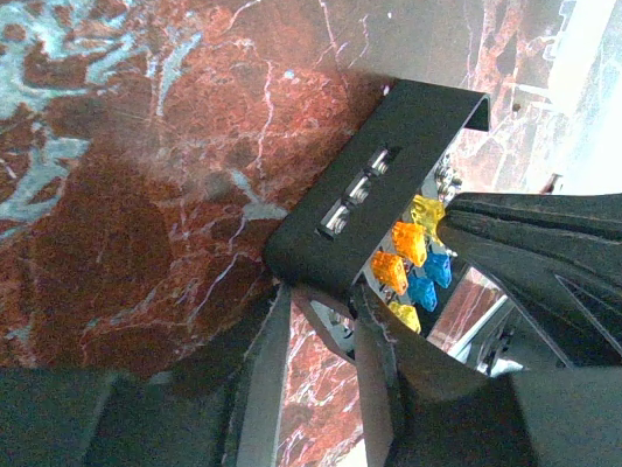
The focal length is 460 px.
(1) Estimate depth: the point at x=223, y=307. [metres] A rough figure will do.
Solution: ~0.13 metres
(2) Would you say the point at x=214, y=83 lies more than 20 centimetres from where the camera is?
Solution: No
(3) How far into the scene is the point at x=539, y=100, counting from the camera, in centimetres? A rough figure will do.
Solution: ~31 centimetres
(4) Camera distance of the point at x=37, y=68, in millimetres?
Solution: ~77 millimetres
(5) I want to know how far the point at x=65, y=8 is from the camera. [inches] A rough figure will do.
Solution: ~3 inches
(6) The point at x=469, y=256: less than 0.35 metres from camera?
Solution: Yes
